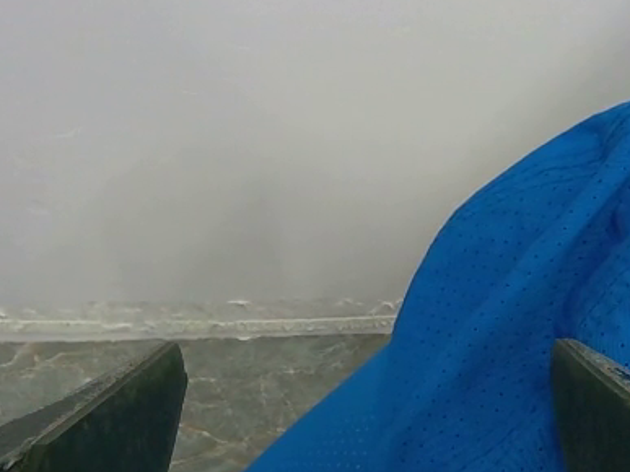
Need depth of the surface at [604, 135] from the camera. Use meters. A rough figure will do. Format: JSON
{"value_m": 0.17}
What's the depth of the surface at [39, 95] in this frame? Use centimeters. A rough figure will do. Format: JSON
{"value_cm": 36}
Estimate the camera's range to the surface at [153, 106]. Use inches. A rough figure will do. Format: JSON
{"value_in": 15}
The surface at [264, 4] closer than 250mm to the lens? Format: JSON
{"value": false}
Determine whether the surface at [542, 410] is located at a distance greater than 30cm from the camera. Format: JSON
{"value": false}
